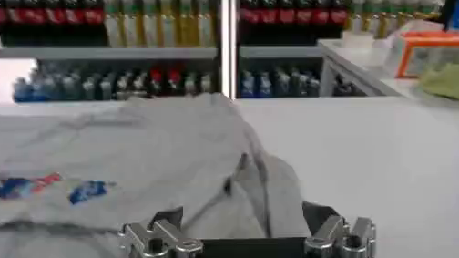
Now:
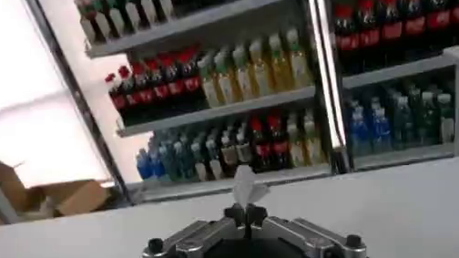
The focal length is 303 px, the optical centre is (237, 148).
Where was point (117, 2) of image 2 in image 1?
out of view
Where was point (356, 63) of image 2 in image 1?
[254, 37]
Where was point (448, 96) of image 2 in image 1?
[317, 81]
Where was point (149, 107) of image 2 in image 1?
[38, 30]
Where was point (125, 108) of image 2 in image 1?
[4, 24]
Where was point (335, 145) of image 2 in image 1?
hidden
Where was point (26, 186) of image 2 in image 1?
out of view
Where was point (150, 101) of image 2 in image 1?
[40, 24]
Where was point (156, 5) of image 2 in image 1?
out of view
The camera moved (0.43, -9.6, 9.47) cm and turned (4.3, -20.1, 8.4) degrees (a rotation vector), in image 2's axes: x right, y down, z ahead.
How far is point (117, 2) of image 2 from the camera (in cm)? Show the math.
Same point in image 1: out of view, so can't triangulate
Depth ≈ 118.6 cm
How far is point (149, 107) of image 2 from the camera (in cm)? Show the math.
Same point in image 1: (38, 30)
Lens distortion: small
Without the rotation = (38, 30) rotated by (-4.3, 20.1, -8.4) degrees = (158, 89)
Disparity in y = 89 − 107 = -18 px
Pixels from centre = 89 − 148 = -59 px
Depth = (focal length × move down − pixels from centre × move ahead) ÷ disparity = (303 × (-9.6) − (-59) × 9.47) ÷ (-18) = (-2908.8 − (-558.73)) ÷ (-18) = -2350.07 ÷ (-18) = 130.6 cm
